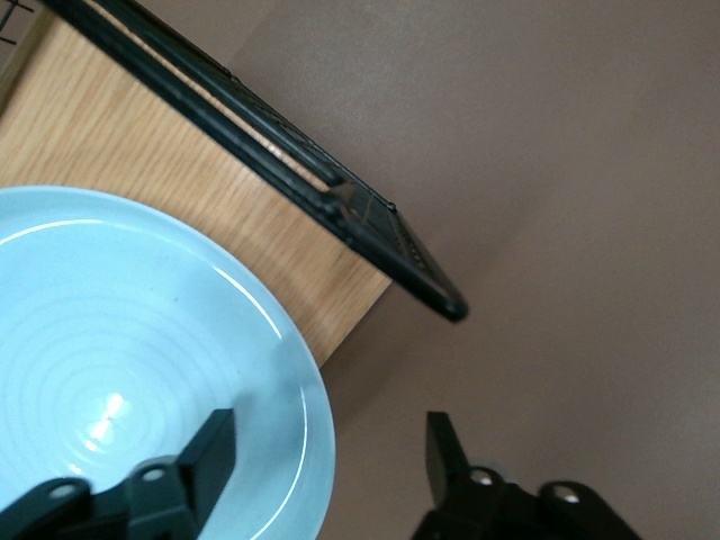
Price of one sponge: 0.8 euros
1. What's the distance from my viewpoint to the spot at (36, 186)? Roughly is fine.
144 millimeters
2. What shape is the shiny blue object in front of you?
Round
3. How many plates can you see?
One
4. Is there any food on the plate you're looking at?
No, the plate is empty.
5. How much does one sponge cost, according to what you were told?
0.8 euros
